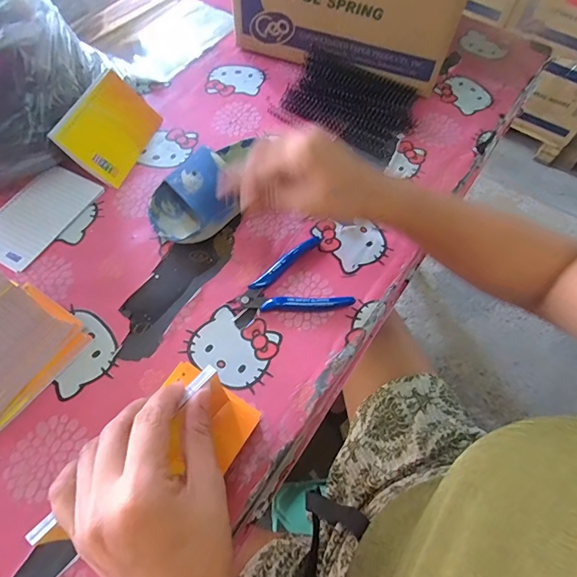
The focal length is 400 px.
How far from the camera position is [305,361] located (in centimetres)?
38.0

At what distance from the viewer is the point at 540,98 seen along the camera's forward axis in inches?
60.73

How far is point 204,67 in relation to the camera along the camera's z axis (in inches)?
23.50

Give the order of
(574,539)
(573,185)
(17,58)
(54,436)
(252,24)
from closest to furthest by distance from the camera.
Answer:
(574,539), (54,436), (17,58), (252,24), (573,185)

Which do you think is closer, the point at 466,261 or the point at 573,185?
the point at 466,261

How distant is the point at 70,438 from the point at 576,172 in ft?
6.689

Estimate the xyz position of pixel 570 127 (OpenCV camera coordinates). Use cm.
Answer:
(111.0, -63.5, 157.7)

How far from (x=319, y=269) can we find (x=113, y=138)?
0.298m

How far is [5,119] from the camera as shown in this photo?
0.400m

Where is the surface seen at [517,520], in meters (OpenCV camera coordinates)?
(0.109, 0.110, 0.191)

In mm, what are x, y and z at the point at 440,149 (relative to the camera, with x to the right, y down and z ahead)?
(198, -181, 522)

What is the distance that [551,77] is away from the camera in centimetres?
147.6

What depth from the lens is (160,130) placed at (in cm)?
52.9

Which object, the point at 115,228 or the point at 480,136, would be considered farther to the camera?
the point at 480,136

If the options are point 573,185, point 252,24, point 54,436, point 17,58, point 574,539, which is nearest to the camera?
point 574,539

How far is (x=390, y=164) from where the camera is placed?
0.506m

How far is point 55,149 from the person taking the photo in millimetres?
445

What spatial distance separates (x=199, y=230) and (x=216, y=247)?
0.027 m

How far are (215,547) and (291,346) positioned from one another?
0.672ft

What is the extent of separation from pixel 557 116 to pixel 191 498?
75.70 inches

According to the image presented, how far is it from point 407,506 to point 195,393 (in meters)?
0.202

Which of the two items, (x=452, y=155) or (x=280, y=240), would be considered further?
(x=452, y=155)

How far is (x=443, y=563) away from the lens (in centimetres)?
19.7
